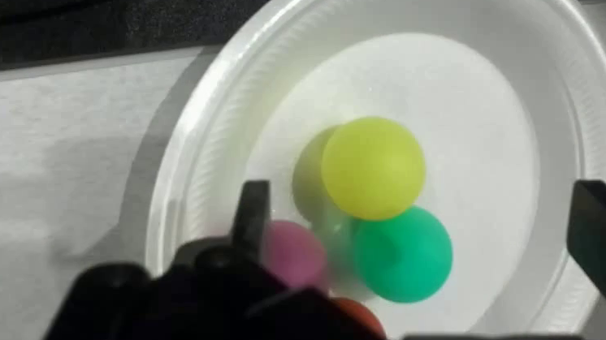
How wide should I open the fingers to get around the green ball at (400, 245)? Tell me briefly.
The green ball at (400, 245): about 3.8cm.
Estimate the real-world distance between the white plate at (426, 34) and the green ball at (400, 245). Tell me briefly.
roughly 8.7cm
Guess how far the green ball at (400, 245) is from the lens. Answer in a sentence.
It's 23.0cm away.
